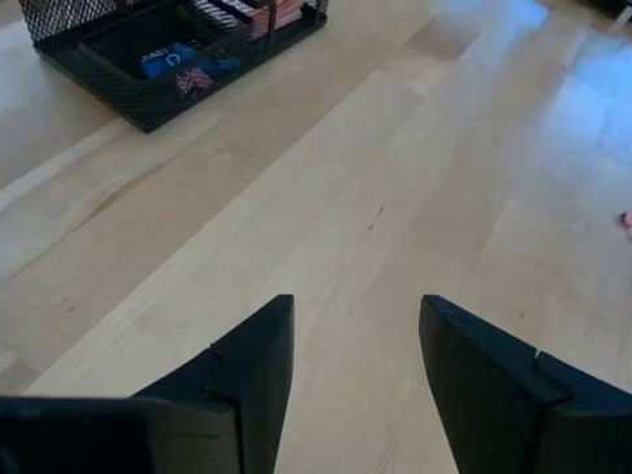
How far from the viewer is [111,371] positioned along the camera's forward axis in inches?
7.16

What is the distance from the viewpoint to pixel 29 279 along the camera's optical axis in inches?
7.70

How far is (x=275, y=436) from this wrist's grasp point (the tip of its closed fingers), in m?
0.036

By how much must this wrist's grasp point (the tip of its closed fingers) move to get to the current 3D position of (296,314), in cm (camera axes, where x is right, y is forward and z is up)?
(-1.8, 10.9, -1.9)

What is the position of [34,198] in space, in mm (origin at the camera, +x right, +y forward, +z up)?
(-148, 220, 20)

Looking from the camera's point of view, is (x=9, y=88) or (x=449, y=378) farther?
(x=9, y=88)

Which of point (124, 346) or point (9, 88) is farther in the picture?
point (9, 88)

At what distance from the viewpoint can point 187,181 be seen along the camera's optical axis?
249mm

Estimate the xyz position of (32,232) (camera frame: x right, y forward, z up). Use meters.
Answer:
(-0.142, 0.209, 0.002)

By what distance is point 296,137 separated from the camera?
291mm

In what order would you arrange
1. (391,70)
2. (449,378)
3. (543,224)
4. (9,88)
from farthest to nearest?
(391,70) → (543,224) → (9,88) → (449,378)

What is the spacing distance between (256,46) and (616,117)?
13.55 inches

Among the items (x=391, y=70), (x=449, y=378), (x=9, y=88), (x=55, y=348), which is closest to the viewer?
(x=449, y=378)

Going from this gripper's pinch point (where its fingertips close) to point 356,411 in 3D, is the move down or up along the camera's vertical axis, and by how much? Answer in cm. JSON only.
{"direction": "down", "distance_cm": 6.1}

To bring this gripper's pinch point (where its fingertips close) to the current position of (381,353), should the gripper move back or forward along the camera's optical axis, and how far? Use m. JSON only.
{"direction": "forward", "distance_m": 0.108}

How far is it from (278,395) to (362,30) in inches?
14.89

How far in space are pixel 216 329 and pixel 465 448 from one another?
0.147m

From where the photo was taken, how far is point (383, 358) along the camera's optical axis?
216 millimetres

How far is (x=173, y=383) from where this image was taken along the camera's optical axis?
6.2 centimetres

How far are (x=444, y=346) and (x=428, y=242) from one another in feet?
0.613

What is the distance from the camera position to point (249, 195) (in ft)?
0.833

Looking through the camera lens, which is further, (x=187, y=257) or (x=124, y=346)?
(x=187, y=257)

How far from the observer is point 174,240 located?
22.5 centimetres

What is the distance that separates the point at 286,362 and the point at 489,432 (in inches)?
1.64

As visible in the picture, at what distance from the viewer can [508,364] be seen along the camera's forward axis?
6.7 cm

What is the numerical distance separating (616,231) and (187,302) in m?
0.306

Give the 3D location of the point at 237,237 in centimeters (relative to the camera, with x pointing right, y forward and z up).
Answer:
(-4.3, 23.5, 0.0)
